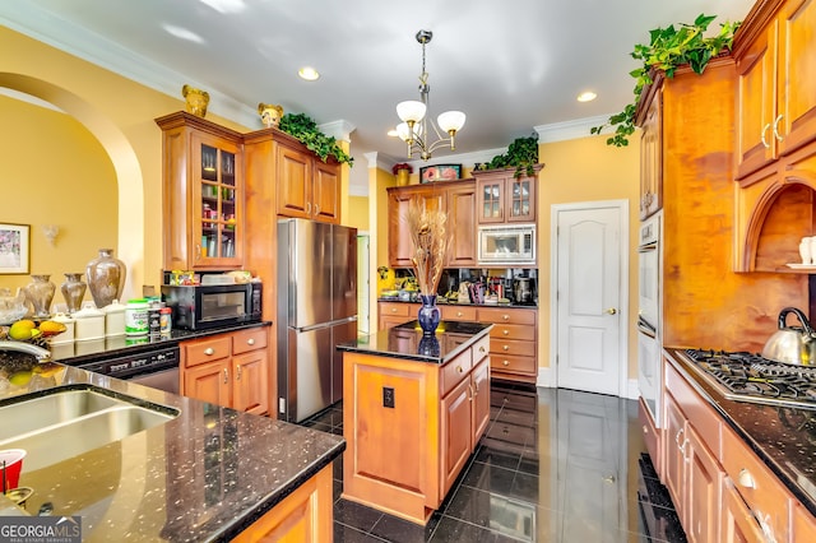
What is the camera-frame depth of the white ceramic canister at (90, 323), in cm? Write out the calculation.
Opposite edges: (88, 301), (88, 340)
Actual size across the line of sight ≈ 24.5 cm
Apparent size = 340 - 301 = 39 px
Focal length ≈ 360 px
Distance from the camera = focal length × actual size / apparent size = 360 × 24.5 / 39 = 226.2 cm
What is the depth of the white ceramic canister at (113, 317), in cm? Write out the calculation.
Opposite edges: (114, 300), (117, 336)
Actual size across the line of sight ≈ 23.8 cm
Apparent size = √((117 - 114)² + (336 - 300)²) = 36 px
Distance from the camera = focal length × actual size / apparent size = 360 × 23.8 / 36 = 238.0 cm
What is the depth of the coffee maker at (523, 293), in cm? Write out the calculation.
Opposite edges: (524, 277), (524, 305)
Actual size across the line of sight ≈ 33.8 cm
Apparent size = 305 - 277 = 28 px
Distance from the camera = focal length × actual size / apparent size = 360 × 33.8 / 28 = 434.6 cm
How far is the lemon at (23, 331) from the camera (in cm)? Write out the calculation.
Opposite edges: (9, 329), (34, 329)
Actual size across the line of sight ≈ 11.9 cm
Apparent size = 34 - 9 = 25 px
Distance from the camera = focal length × actual size / apparent size = 360 × 11.9 / 25 = 171.4 cm
